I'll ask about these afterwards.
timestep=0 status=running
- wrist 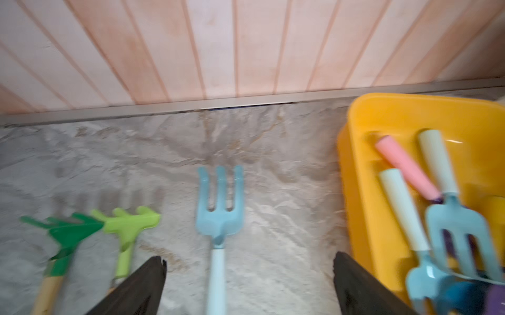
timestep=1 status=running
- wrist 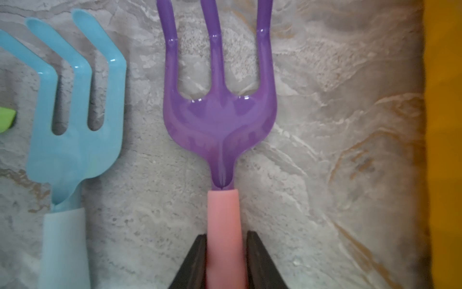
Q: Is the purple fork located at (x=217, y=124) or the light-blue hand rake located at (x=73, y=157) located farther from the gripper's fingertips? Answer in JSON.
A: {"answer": "light-blue hand rake"}
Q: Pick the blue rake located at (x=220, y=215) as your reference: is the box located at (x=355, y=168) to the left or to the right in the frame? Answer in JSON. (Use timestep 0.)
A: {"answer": "right"}
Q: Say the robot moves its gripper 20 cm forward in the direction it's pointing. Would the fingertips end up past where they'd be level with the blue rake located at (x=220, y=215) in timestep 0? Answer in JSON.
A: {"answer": true}
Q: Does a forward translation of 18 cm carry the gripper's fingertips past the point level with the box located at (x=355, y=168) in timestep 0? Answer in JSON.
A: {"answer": true}
